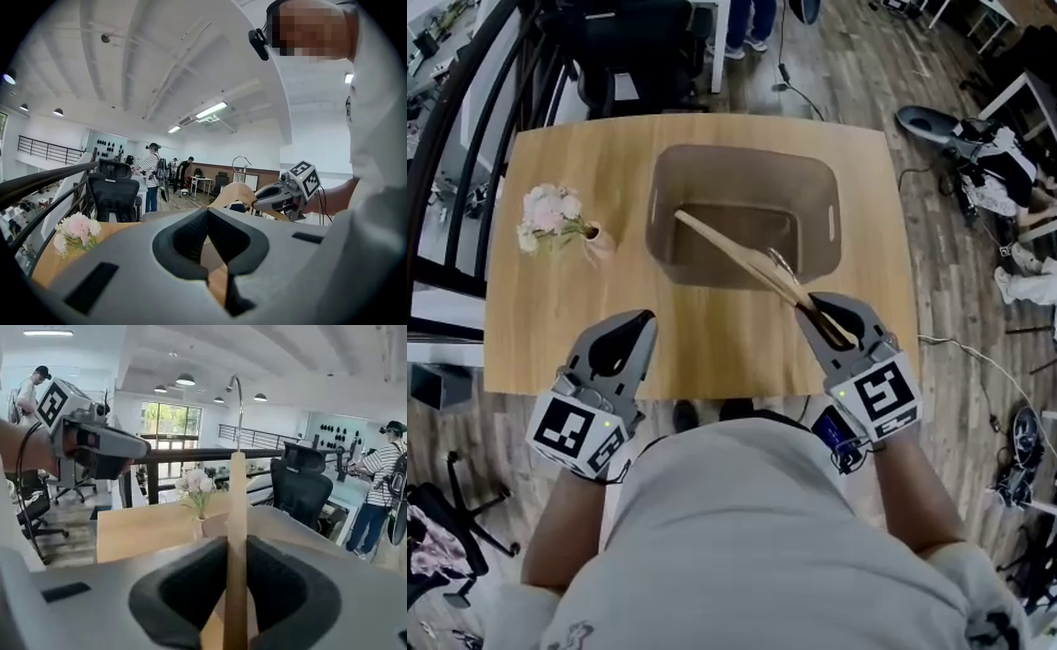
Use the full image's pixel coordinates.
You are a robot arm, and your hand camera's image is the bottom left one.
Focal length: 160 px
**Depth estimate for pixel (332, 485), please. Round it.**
About 0.76 meters.

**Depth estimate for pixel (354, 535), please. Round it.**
About 1.28 meters.

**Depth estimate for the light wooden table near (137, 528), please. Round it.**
About 0.70 meters.

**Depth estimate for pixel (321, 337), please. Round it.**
About 2.01 meters.

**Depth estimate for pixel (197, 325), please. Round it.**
About 2.79 meters.

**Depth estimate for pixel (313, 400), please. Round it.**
About 4.34 meters.

